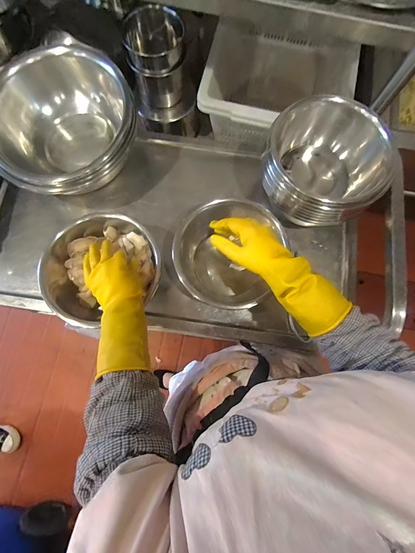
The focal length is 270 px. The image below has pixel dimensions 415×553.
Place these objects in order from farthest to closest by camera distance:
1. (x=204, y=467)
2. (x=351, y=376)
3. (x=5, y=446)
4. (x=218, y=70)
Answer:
(x=5, y=446) > (x=218, y=70) > (x=351, y=376) > (x=204, y=467)

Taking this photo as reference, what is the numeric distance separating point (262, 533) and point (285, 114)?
55.7cm

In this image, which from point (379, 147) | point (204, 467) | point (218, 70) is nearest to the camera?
point (204, 467)

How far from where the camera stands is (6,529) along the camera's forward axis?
0.985 meters

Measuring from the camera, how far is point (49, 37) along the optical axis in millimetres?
740

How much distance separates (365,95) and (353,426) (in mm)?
1005

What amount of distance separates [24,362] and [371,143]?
5.262 feet

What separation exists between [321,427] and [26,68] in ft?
2.473

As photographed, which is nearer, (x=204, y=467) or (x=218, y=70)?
(x=204, y=467)

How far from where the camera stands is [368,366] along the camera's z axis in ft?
1.174

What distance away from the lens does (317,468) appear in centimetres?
20.5

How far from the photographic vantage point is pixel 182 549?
0.194 meters

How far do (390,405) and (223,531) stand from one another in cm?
16.6

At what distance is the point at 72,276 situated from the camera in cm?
57.2

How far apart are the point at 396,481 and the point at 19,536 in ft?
4.717

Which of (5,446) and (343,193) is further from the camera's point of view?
(5,446)

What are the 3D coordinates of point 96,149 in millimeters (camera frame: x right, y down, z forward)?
(-282, -321, 679)

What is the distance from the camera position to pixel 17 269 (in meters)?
0.615

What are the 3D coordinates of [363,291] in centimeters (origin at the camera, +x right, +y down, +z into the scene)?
(82.9, 7.8, 142.5)

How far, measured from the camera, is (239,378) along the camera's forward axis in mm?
425

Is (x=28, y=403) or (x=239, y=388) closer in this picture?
(x=239, y=388)

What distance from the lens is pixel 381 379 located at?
9.96 inches

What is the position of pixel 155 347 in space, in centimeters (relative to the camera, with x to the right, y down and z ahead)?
(-25.0, 34.0, 128.5)
